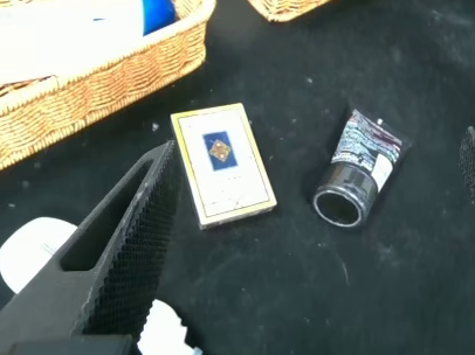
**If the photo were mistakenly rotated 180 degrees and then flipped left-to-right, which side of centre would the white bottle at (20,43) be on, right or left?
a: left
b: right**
a

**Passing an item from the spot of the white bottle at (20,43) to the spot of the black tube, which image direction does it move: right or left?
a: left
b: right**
b

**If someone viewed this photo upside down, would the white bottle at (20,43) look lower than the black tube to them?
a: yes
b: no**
a

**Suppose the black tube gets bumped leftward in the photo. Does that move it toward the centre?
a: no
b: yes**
b

